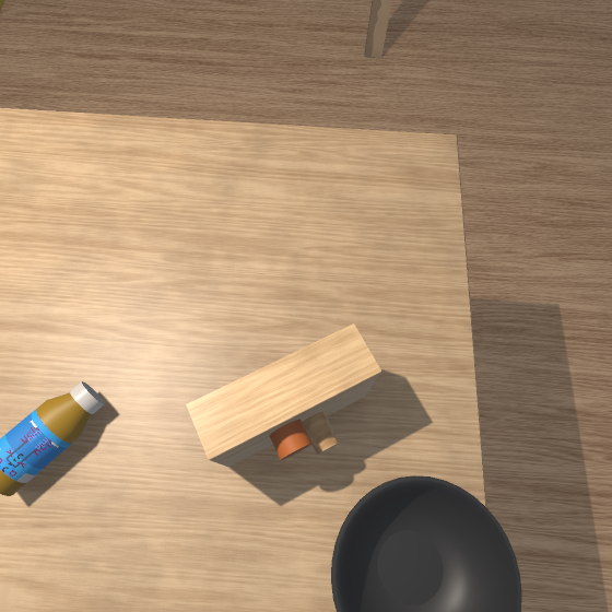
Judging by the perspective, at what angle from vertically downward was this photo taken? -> 22°.
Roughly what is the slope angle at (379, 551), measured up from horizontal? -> 6°.
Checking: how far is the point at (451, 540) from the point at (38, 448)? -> 37.1cm.
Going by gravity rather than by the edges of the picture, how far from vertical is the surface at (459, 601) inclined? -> 52°.
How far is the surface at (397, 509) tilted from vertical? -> 50°.
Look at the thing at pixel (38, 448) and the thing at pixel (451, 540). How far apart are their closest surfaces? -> 24.4cm.
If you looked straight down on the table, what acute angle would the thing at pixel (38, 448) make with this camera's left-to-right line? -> 45°.
